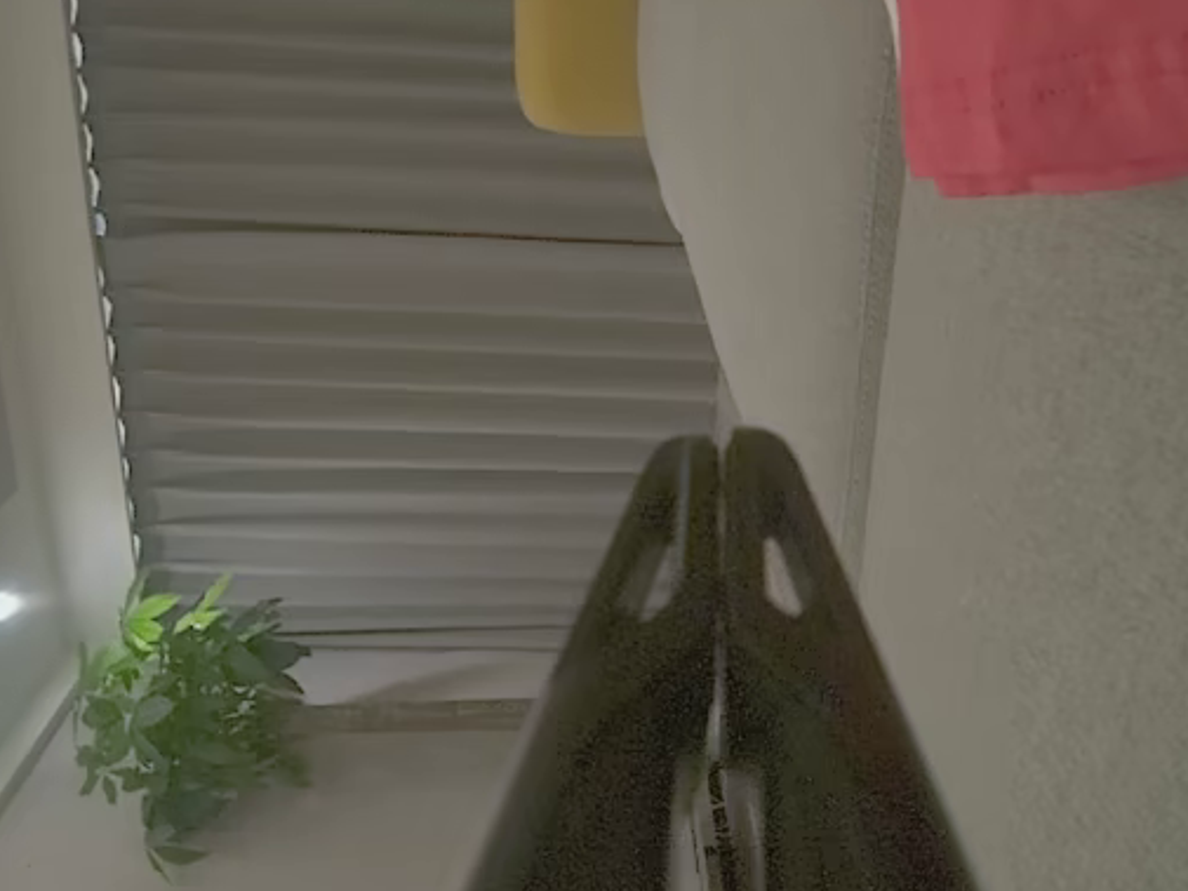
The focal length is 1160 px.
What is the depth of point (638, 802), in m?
0.070
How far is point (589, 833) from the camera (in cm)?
6.7
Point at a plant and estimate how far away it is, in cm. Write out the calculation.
Location: (191, 692)
Edge pixels: (188, 864), (193, 603)
Apparent span = sqrt((193 - 188)^2 + (864 - 603)^2) = 261 px
Actual span ≈ 76.4 cm
Distance = focal length * actual span / apparent span = 1160 * 76.4 / 261 = 339.6 cm
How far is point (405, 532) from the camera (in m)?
4.229
